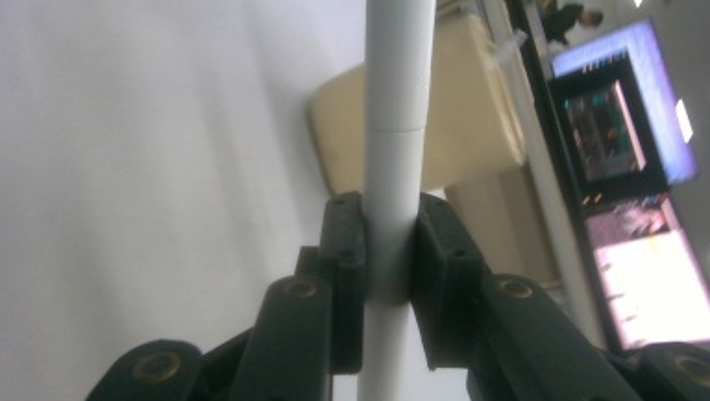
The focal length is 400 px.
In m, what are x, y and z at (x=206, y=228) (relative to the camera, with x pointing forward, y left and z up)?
(0.163, 0.061, -0.011)

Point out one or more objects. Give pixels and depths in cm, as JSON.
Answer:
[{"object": "white marker", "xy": [398, 133], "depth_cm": 8.4}]

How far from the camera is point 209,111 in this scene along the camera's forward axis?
18.1cm

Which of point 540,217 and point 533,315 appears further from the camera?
point 540,217

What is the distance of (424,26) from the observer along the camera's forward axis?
0.255 ft

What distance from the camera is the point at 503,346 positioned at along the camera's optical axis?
0.061 m

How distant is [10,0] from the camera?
0.120m

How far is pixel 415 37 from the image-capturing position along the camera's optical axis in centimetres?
7.7

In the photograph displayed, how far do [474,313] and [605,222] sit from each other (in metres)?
1.632

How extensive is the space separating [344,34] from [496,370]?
32.0 centimetres

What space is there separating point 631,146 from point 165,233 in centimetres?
162.0

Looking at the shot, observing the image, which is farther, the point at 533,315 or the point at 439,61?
the point at 439,61

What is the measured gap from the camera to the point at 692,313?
1336 mm

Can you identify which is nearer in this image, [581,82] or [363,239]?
[363,239]

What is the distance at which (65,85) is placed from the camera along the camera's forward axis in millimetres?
128

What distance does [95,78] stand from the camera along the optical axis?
0.138 meters

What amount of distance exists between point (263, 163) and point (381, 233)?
0.128m

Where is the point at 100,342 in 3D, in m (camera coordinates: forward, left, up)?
(0.118, 0.076, -0.043)
